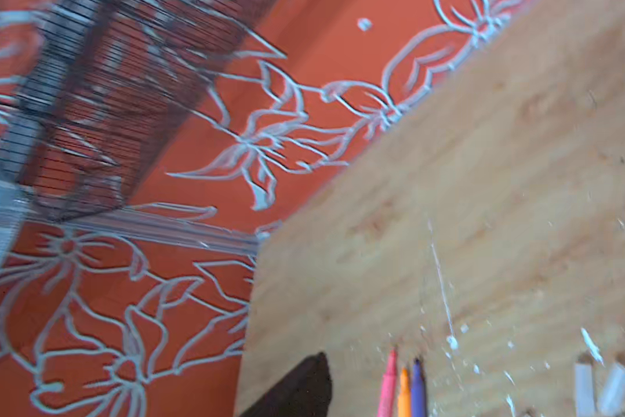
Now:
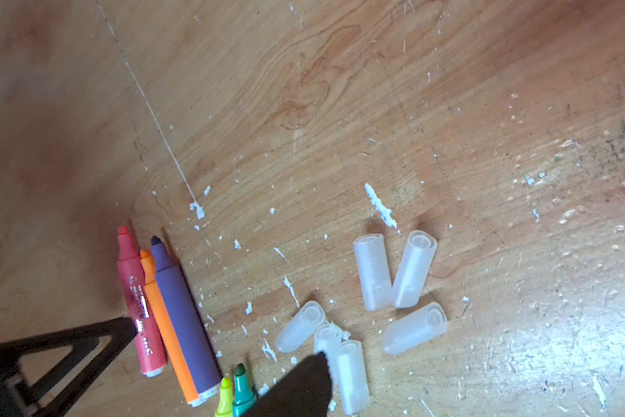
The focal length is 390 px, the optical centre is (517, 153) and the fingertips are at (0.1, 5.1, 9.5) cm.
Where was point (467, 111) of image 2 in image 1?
out of view
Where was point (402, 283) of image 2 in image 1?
[606, 399]
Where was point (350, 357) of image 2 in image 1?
out of view
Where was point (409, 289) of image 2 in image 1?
[612, 404]
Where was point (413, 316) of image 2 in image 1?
out of view
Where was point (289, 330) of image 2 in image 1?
out of view
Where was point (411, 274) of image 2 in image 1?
[613, 392]
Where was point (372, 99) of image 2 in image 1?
[593, 276]
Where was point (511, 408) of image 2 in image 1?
out of view
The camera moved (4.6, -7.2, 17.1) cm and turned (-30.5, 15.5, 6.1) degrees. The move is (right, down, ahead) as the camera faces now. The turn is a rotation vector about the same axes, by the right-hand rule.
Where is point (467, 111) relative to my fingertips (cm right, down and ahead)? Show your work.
Same point in image 1: out of view, so can't triangulate
Depth by eye ≈ 18.7 cm
Right of the camera = (x − centre x) × depth ÷ focal length = (467 − 517) × 18.7 ÷ 390 = -2.4 cm
Down from the camera = (y − centre y) × depth ÷ focal length = (111 − 153) × 18.7 ÷ 390 = -2.0 cm
Offset = (right, down, depth) − fingertips = (-2.4, -2.0, 18.7) − (0.1, 5.1, 9.5) = (-2.5, -7.1, 9.2) cm
Between the fingers? no
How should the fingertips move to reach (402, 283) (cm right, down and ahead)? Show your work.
Same point in image 1: (606, 399)
Lens distortion: small, but non-square pixels can throw off triangulation
Depth by eye ≈ 20.2 cm
Right of the camera ≈ -6.0 cm
Down from the camera ≈ 6.3 cm
Offset = (right, down, depth) − fingertips = (-6.0, 6.3, 20.2) − (0.1, 5.1, 9.5) = (-6.1, 1.2, 10.7) cm
Between the fingers? no
